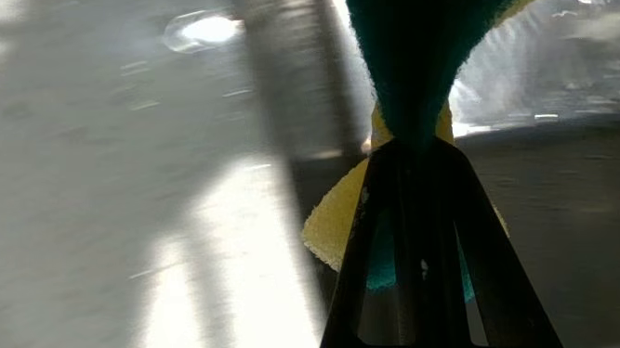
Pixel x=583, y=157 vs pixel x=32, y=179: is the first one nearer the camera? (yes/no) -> no
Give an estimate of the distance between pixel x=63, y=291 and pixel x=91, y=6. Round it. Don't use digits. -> ten centimetres
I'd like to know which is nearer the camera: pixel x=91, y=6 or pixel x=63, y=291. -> pixel x=91, y=6
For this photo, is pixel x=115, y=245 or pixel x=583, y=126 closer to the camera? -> pixel x=115, y=245
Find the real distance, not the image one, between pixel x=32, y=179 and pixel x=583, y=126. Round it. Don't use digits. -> thirty-five centimetres
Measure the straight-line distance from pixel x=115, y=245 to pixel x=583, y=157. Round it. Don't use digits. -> twenty-nine centimetres
